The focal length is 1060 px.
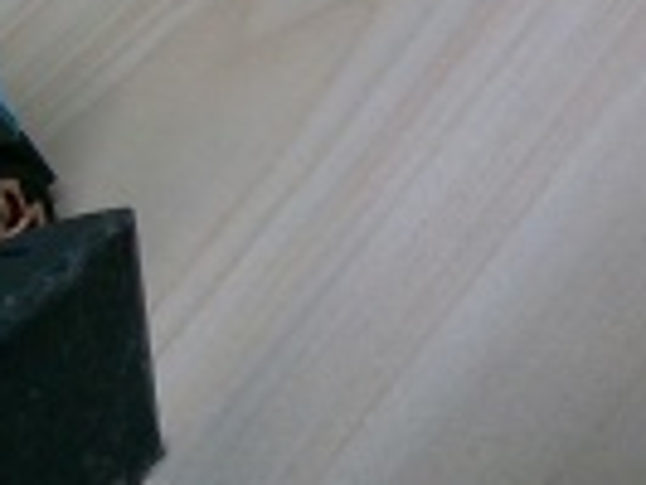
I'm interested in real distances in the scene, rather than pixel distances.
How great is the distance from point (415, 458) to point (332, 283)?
30mm

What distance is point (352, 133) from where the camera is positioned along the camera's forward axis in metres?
0.17

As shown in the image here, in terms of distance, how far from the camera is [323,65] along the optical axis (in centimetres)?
17.6

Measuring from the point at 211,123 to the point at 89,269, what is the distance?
9.2cm

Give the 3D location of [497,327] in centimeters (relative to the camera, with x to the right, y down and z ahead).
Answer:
(2.4, 1.2, 14.3)

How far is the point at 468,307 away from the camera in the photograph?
0.477 feet

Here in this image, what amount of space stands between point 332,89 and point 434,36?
1.9cm

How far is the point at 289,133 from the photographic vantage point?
171mm

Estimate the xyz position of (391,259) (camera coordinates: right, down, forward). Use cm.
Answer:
(1.0, 0.2, 15.3)

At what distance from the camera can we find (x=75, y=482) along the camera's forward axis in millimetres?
86

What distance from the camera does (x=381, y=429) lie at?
0.14 m

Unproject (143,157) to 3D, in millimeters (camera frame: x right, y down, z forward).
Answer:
(-28, -14, 178)

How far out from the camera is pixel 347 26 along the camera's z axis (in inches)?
7.02

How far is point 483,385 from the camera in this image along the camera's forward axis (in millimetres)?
139

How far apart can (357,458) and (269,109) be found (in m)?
0.06

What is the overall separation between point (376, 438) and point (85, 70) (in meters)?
0.09

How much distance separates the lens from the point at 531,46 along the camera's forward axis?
0.16m
